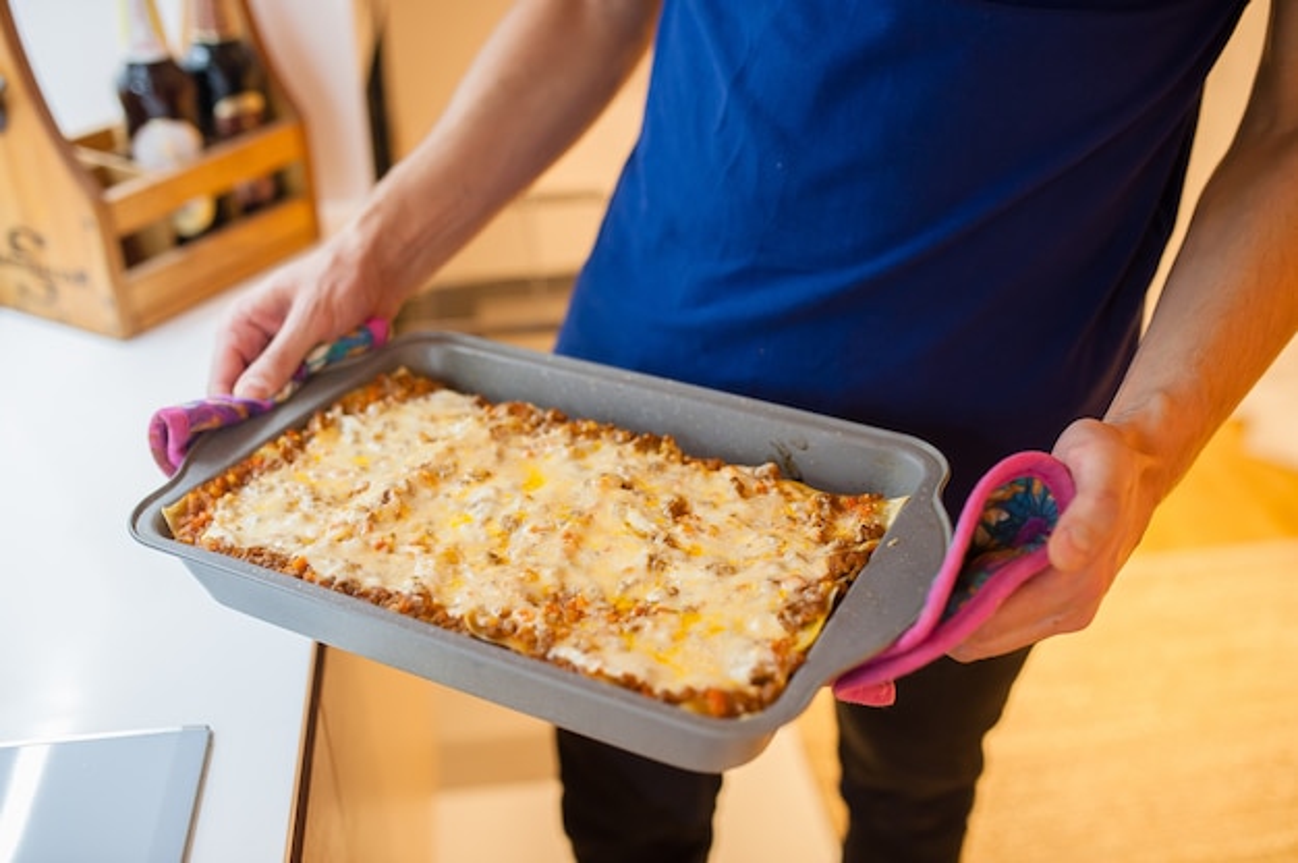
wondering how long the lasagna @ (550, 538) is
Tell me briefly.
Best guess, 322 millimetres.

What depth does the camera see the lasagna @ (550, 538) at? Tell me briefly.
Maybe 845 millimetres.

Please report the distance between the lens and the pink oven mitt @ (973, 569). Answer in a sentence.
It's roughly 759 millimetres from the lens.

